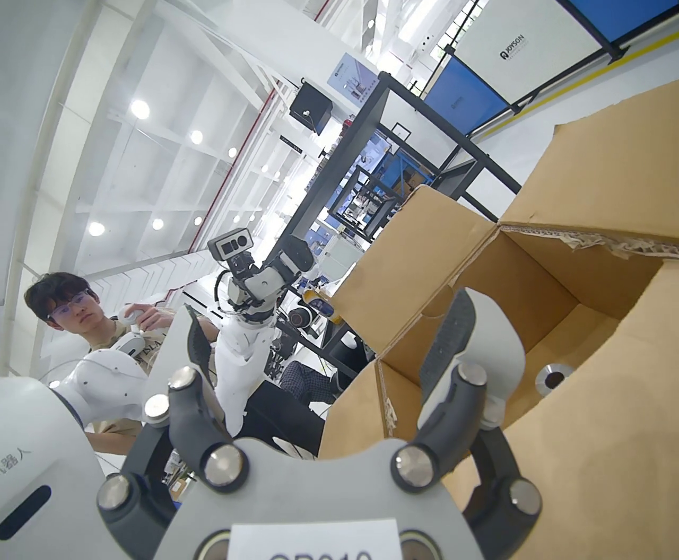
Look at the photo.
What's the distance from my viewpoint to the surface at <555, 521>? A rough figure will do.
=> 4 in.
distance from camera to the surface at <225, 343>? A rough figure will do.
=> 20 in.
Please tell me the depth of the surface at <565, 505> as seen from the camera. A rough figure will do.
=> 4 in.
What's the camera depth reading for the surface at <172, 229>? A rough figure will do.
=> 197 in.
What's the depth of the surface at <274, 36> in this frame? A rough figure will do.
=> 130 in.
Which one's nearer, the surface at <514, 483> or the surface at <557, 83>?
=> The surface at <514, 483>.
